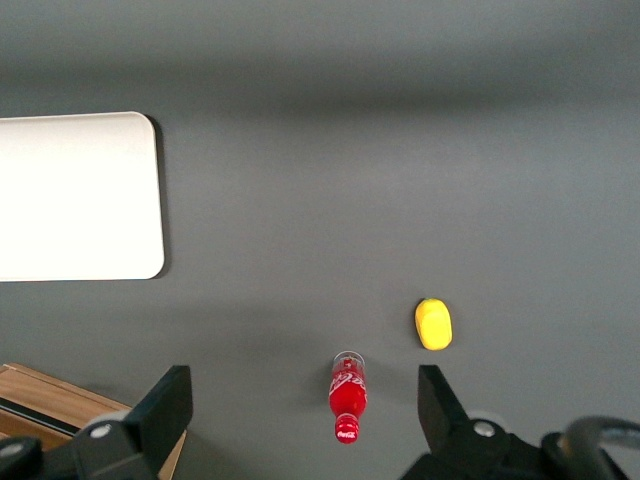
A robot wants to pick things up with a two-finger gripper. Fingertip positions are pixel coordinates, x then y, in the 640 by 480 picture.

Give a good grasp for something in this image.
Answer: [[408, 323], [453, 317]]

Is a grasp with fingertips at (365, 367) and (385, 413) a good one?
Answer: No

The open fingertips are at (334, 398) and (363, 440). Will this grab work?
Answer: Yes

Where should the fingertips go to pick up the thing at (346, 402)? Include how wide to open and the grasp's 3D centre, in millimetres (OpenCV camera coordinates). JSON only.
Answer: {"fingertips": [[328, 414], [366, 415]], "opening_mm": 47, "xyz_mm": [28, 217, 476]}

